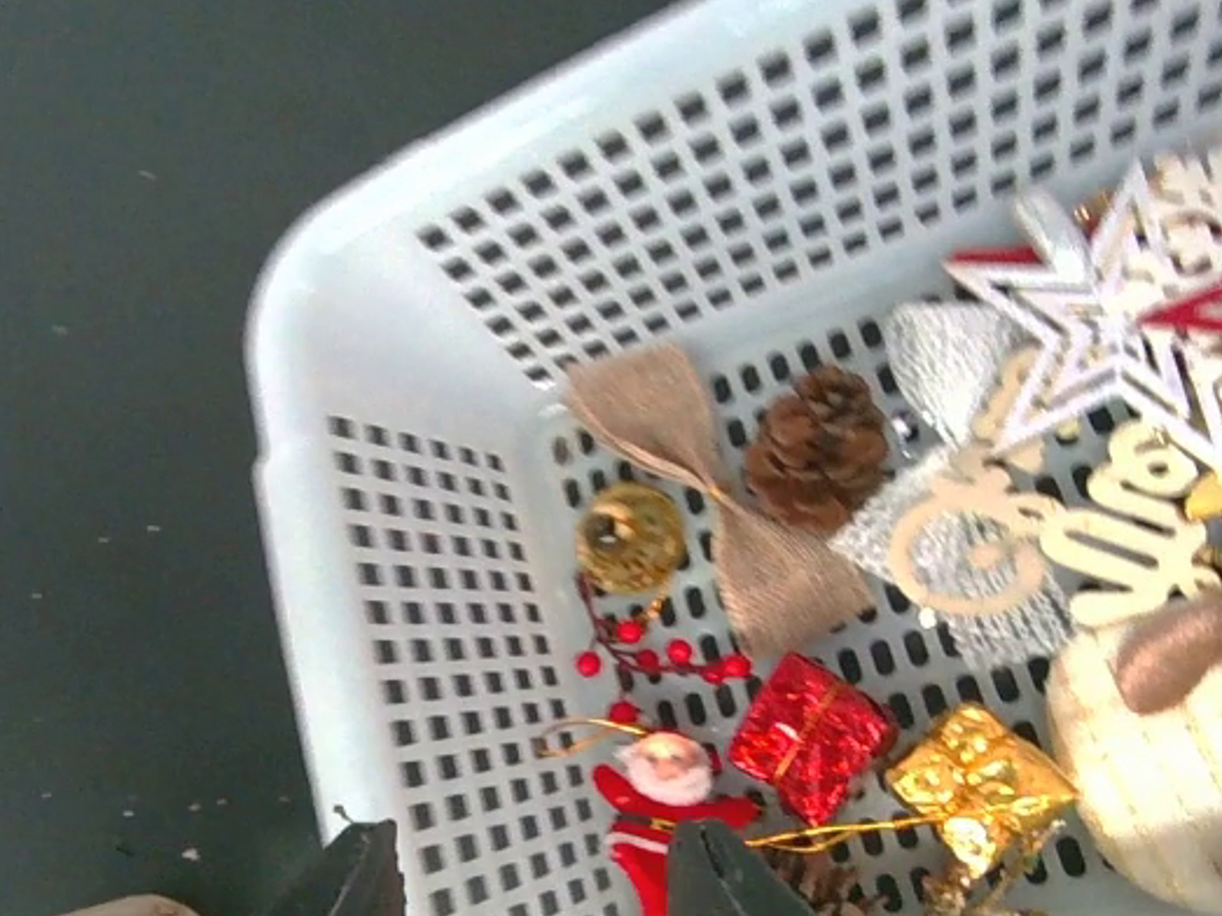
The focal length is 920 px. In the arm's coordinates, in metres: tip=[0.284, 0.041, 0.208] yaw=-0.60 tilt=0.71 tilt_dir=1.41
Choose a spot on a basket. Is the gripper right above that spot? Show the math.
Basket: at (748, 176)
Spot straight below the gripper: (741, 771)
Error right in the picture ≈ 0.013 m
Error up in the picture ≈ 0.156 m
Picture right, in the arm's axes = (cos(yaw), sin(yaw)) = (cos(-0.60), sin(-0.60)) = (0.825, -0.565)
Picture up, in the arm's axes = (-sin(yaw), cos(yaw)) = (0.565, 0.825)
Move = error right × picture right + error up × picture up = 0.013 × (0.825, -0.565) + 0.156 × (0.565, 0.825) = (0.099, 0.121) m
Goal = tip + move = (0.284, 0.041) + (0.099, 0.121) = (0.383, 0.162) m
Distance to move = √(0.099² + 0.121²) = 0.156 m
Lined up (within 0.02 m)? 0.156 ≥ 0.02, so no
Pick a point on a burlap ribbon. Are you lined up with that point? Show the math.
Burlap ribbon: at (641, 398)
Spot straight below the gripper: (741, 771)
Error right in the picture ≈ -0.029 m
Error up in the picture ≈ 0.113 m
Picture right, in the arm's axes = (cos(yaw), sin(yaw)) = (cos(-0.60), sin(-0.60)) = (0.825, -0.565)
Picture up, in the arm's axes = (-sin(yaw), cos(yaw)) = (0.565, 0.825)
Move = error right × picture right + error up × picture up = -0.029 × (0.825, -0.565) + 0.113 × (0.565, 0.825) = (0.040, 0.110) m
Goal = tip + move = (0.284, 0.041) + (0.040, 0.110) = (0.324, 0.151) m
Distance to move = √(0.040² + 0.110²) = 0.117 m
Lined up (within 0.02 m)? 0.117 ≥ 0.02, so no
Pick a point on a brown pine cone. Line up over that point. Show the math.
Brown pine cone: at (811, 463)
Spot straight below the gripper: (741, 771)
Error right in the picture ≈ 0.023 m
Error up in the picture ≈ 0.081 m
Picture right, in the arm's axes = (cos(yaw), sin(yaw)) = (cos(-0.60), sin(-0.60)) = (0.825, -0.565)
Picture up, in the arm's axes = (-sin(yaw), cos(yaw)) = (0.565, 0.825)
Move = error right × picture right + error up × picture up = 0.023 × (0.825, -0.565) + 0.081 × (0.565, 0.825) = (0.065, 0.054) m
Goal = tip + move = (0.284, 0.041) + (0.065, 0.054) = (0.349, 0.095) m
Distance to move = √(0.065² + 0.054²) = 0.085 m
Lined up to begin with (within 0.02 m)? 0.085 ≥ 0.02, so no
